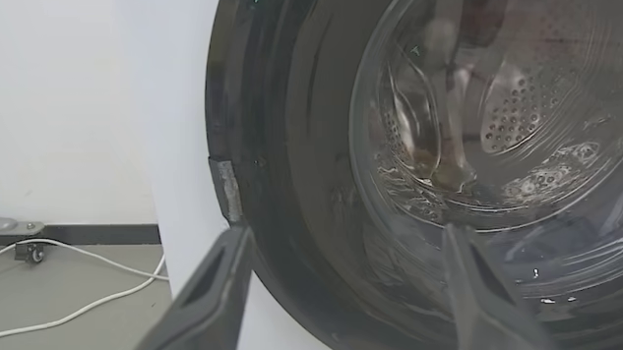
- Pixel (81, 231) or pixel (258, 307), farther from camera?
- pixel (81, 231)
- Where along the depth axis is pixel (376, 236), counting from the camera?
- 15.8 in
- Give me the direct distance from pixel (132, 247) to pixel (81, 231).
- 4.6 in
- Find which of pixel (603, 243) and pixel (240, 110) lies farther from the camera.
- pixel (603, 243)
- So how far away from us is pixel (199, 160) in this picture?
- 14.9 in
